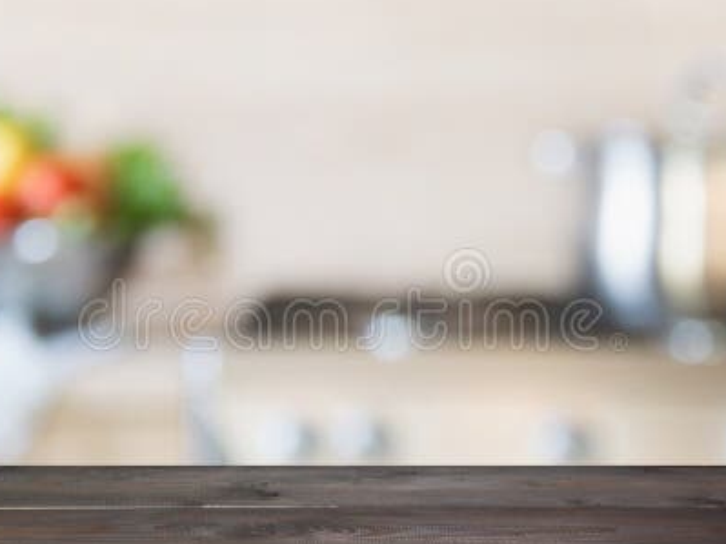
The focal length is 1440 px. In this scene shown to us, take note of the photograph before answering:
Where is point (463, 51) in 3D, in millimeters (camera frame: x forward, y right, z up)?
(1960, 136, 299)

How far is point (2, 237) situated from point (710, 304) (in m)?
0.81

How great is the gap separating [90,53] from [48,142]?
0.18 metres

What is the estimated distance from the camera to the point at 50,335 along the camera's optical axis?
166 cm

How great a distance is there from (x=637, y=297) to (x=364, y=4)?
597 millimetres

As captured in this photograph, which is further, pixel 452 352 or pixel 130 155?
pixel 130 155

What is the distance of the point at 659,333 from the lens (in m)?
1.63

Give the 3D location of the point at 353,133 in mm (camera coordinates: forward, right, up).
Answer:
(1975, -13, 189)

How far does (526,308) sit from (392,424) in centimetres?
35

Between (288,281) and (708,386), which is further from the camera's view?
(288,281)

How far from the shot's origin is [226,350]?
1518 millimetres

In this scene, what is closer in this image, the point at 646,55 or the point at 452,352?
the point at 452,352

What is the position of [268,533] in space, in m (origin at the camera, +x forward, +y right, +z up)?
(0.60, -0.04, -0.11)

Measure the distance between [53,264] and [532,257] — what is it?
662 mm

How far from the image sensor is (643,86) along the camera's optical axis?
76.9 inches

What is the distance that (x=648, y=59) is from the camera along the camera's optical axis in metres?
1.95

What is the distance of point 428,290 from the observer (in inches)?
77.7

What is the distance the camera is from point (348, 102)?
1972 mm

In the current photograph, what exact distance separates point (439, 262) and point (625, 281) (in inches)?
15.5

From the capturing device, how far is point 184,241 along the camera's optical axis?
1980 millimetres

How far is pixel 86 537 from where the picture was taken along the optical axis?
595 millimetres
